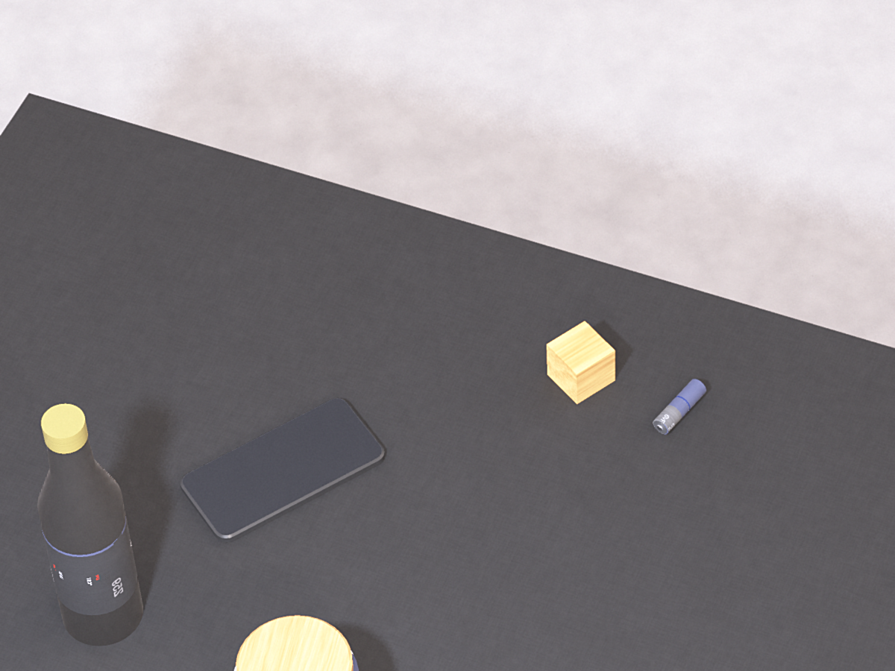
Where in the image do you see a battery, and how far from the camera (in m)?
(679, 406), 2.599 m

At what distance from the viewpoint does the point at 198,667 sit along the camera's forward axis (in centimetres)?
248.3

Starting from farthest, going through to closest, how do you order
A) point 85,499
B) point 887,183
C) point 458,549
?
point 887,183 > point 458,549 > point 85,499

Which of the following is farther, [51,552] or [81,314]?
[81,314]

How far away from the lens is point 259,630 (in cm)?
238.8

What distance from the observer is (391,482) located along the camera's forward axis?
2.582 metres

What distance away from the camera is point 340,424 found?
8.556 feet

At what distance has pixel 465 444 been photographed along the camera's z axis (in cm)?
260.2

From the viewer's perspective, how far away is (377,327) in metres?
2.677

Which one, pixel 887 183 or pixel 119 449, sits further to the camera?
pixel 887 183

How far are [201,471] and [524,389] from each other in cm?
25.8

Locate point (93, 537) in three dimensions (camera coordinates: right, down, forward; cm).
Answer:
(-24.8, 14.2, 239.7)

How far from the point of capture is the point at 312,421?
8.566ft

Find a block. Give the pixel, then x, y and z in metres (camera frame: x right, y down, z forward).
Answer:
(580,362), at (0.101, 0.021, 2.600)

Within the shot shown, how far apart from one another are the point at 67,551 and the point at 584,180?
1.683 metres

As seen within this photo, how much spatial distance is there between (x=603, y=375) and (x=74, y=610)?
17.71 inches

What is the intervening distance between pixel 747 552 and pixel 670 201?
148.2cm

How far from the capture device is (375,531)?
2.554m

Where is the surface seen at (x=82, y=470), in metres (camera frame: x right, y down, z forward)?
(-0.252, 0.094, 2.361)
